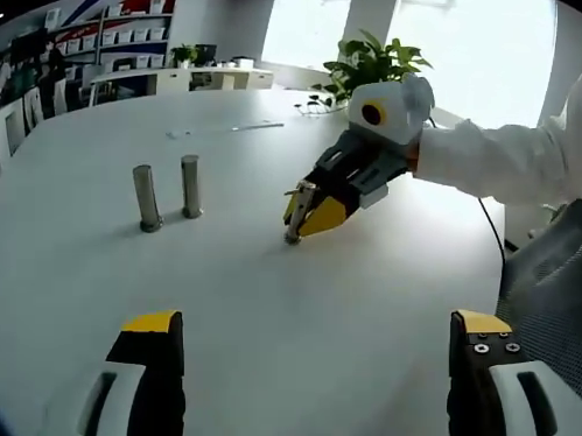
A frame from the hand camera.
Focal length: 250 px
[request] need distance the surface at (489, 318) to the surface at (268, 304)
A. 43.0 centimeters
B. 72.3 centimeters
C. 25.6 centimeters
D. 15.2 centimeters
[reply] D
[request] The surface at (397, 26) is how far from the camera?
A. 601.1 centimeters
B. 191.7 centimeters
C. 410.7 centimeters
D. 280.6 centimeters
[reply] B
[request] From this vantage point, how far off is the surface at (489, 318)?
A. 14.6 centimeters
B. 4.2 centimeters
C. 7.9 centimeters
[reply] C
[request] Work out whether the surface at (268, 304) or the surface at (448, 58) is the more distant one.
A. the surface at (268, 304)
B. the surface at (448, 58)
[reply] B
